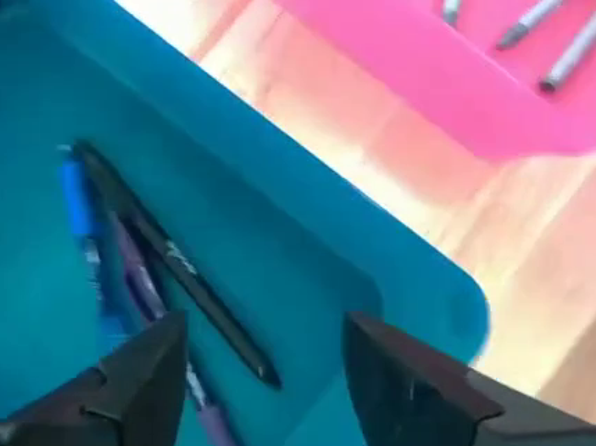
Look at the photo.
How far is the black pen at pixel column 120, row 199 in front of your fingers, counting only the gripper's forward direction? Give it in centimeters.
11.3 centimeters
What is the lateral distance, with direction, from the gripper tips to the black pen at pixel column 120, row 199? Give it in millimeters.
left by 64 millimeters
